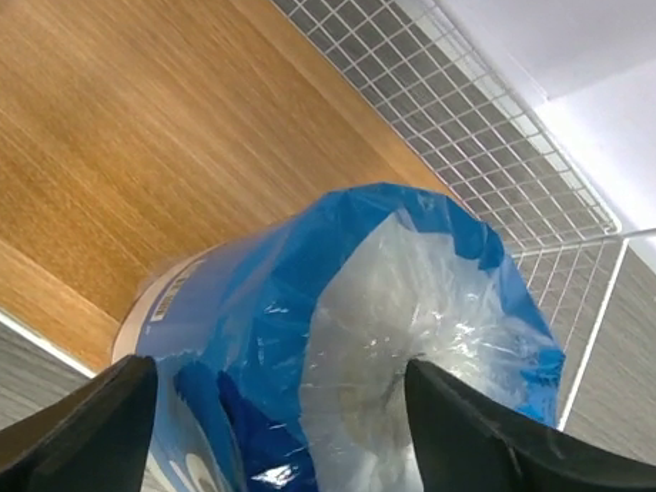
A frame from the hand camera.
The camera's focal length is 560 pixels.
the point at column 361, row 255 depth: 0.125 m
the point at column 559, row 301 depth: 0.382 m
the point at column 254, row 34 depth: 0.265 m
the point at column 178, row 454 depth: 0.143 m
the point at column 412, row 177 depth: 0.310 m
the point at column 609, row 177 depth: 0.429 m
